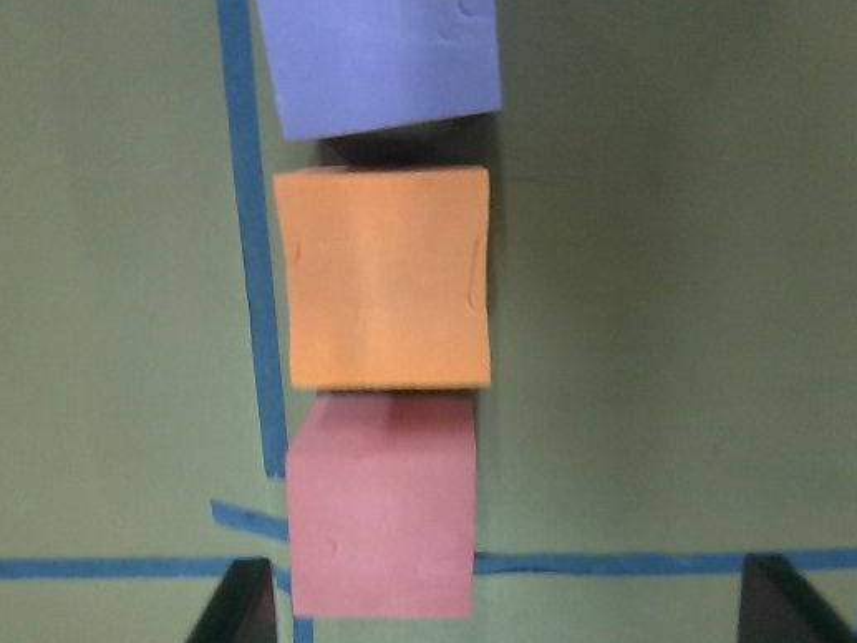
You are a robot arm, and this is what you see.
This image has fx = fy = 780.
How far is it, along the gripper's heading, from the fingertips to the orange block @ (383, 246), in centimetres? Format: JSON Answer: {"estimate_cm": 7.0}
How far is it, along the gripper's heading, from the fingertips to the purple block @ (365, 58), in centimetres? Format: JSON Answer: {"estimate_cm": 5.9}
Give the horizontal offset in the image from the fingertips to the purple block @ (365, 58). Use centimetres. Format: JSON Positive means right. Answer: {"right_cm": -3.4}
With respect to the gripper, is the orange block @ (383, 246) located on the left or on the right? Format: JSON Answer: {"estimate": "left"}
